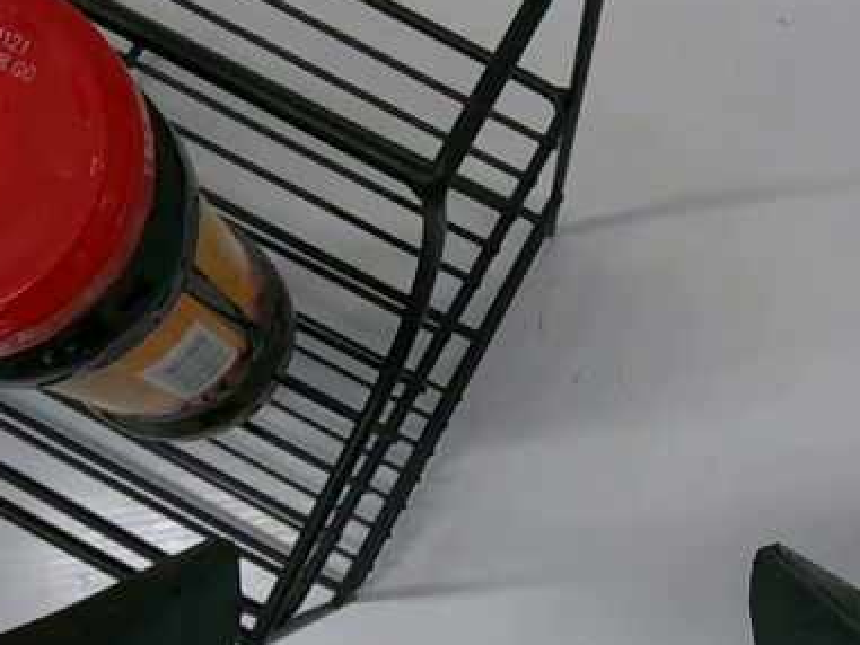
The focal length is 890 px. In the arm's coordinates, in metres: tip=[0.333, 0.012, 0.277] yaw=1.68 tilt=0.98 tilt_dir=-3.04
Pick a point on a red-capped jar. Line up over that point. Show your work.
Red-capped jar: at (1, 224)
Going straight down, the gripper lands at: (507, 550)
Error right in the picture ≈ -0.079 m
Error up in the picture ≈ 0.054 m
Picture right, in the arm's axes = (cos(yaw), sin(yaw)) = (cos(1.68), sin(1.68)) = (-0.109, 0.994)
Picture up, in the arm's axes = (-sin(yaw), cos(yaw)) = (-0.994, -0.109)
Move = error right · picture right + error up · picture up = -0.079 · (-0.109, 0.994) + 0.054 · (-0.994, -0.109) = (-0.045, -0.084) m
New position = tip + move = (0.333, 0.012) + (-0.045, -0.084) = (0.288, -0.072) m
Length of the move = √((-0.045)² + (-0.084)²) = 0.095 m
Already lined up (within 0.02 m)? 0.095 ≥ 0.02, so no
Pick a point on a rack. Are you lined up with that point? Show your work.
Rack: at (393, 152)
Going straight down, the gripper lands at: (507, 550)
Error right in the picture ≈ -0.020 m
Error up in the picture ≈ 0.080 m
Picture right, in the arm's axes = (cos(yaw), sin(yaw)) = (cos(1.68), sin(1.68)) = (-0.109, 0.994)
Picture up, in the arm's axes = (-sin(yaw), cos(yaw)) = (-0.994, -0.109)
Move = error right · picture right + error up · picture up = -0.020 · (-0.109, 0.994) + 0.080 · (-0.994, -0.109) = (-0.077, -0.029) m
New position = tip + move = (0.333, 0.012) + (-0.077, -0.029) = (0.256, -0.017) m
Length of the move = √((-0.077)² + (-0.029)²) = 0.082 m
Lined up (within 0.02 m)? 0.082 ≥ 0.02, so no
